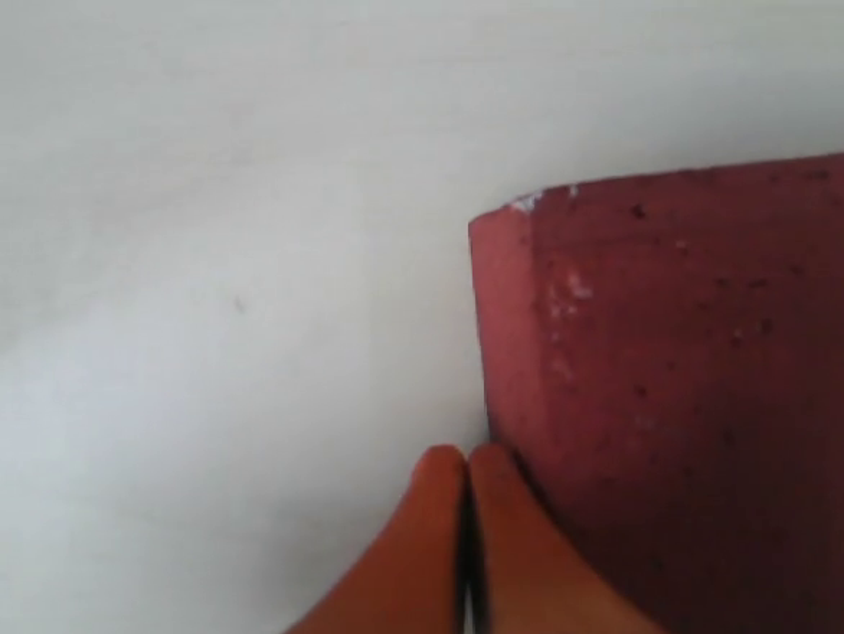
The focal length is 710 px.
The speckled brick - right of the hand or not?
yes

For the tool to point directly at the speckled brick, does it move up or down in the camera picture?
up

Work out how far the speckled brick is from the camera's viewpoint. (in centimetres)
10.0

